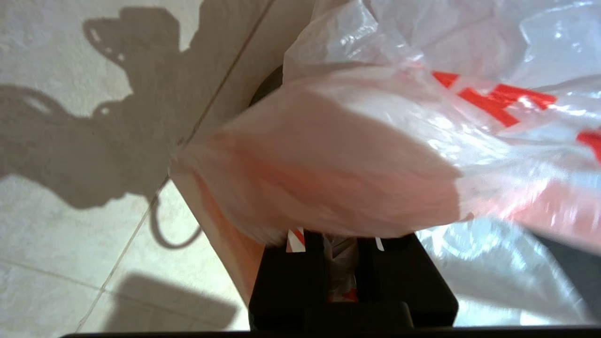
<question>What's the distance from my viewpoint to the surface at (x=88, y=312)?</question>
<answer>352 mm.</answer>
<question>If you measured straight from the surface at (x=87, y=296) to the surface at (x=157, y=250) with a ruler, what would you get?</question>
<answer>90 mm.</answer>
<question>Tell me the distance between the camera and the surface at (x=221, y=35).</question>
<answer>331 mm.</answer>
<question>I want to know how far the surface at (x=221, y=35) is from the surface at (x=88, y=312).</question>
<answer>349 mm.</answer>
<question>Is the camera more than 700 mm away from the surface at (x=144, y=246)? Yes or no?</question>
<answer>No.</answer>
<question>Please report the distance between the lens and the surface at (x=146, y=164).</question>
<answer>336 mm.</answer>
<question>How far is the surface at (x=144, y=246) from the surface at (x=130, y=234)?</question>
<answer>22 mm.</answer>
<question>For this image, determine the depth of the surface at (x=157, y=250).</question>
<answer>360 mm.</answer>
